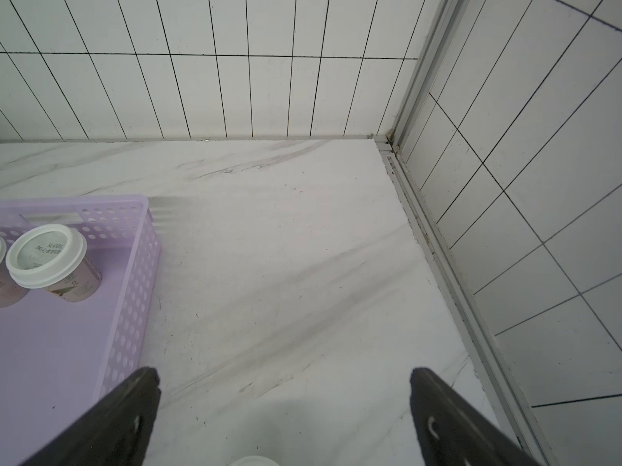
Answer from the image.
The Euclidean distance from the surface at [327, 402] to the surface at [494, 150] measures 384 mm.
Along the camera's viewing axis, the surface at [494, 150] is 396 mm out.
The surface at [197, 281] is at a depth of 341 mm.
